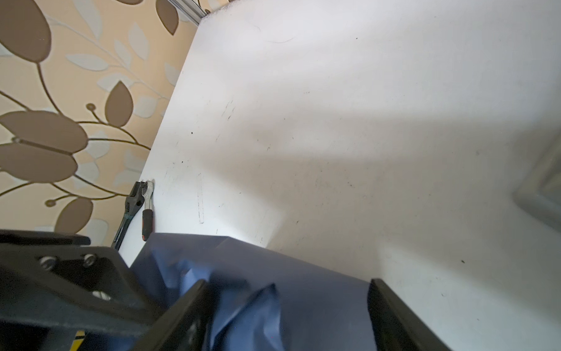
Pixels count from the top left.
Query: Find the real distance, not the image one, between the spot at [263, 212] and the spot at [115, 122].
Options: 55.7 centimetres | 35.5 centimetres
Result: 55.7 centimetres
Query: What depth would a depth sensor at the camera report for the spot at [115, 122]?
Options: 98.1 centimetres | 57.6 centimetres
Result: 57.6 centimetres
Query: distance from camera to the spot at [476, 334]?
Options: 5.3 centimetres | 8.3 centimetres | 20.0 centimetres | 12.9 centimetres
Result: 12.9 centimetres
Query: Give me the depth of the spot at [293, 110].
Options: 45.4 centimetres | 27.6 centimetres
Result: 27.6 centimetres
Query: Could you estimate how far the spot at [246, 228] is from the camera?
Options: 27.1 centimetres | 14.3 centimetres
Result: 27.1 centimetres
